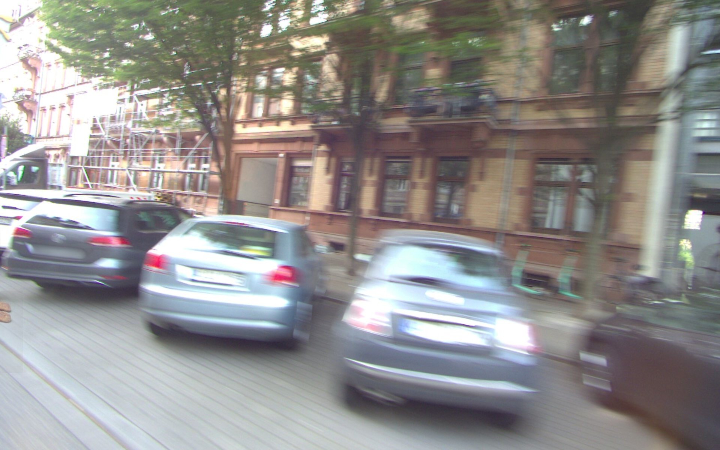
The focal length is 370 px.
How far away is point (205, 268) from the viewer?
362cm

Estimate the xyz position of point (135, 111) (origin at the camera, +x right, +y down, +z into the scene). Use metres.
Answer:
(-14.06, -7.39, 22.97)

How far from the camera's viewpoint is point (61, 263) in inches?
191

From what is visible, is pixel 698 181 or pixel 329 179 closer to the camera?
pixel 698 181

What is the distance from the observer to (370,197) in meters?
13.3

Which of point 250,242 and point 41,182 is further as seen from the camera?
point 41,182

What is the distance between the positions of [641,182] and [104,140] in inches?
1050

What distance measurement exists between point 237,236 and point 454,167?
10.2m

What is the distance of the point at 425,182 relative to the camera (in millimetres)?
12237

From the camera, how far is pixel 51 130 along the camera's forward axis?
3039 cm

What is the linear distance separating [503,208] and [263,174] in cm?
1253

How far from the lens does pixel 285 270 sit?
12.8ft

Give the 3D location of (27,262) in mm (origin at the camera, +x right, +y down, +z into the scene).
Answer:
(-4300, 341, 4762)

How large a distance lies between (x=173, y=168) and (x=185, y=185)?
133 centimetres

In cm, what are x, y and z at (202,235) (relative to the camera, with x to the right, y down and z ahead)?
(-183, 1, 424)

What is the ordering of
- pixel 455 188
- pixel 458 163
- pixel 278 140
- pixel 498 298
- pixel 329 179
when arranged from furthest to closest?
pixel 455 188, pixel 278 140, pixel 329 179, pixel 458 163, pixel 498 298

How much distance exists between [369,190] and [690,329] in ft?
35.9

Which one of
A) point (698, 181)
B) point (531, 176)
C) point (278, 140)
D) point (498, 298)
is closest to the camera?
point (498, 298)

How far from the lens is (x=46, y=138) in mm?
30105

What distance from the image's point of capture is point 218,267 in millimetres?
3639

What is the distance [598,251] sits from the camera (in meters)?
6.73

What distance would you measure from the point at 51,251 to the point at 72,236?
292 millimetres

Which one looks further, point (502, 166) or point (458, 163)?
point (458, 163)
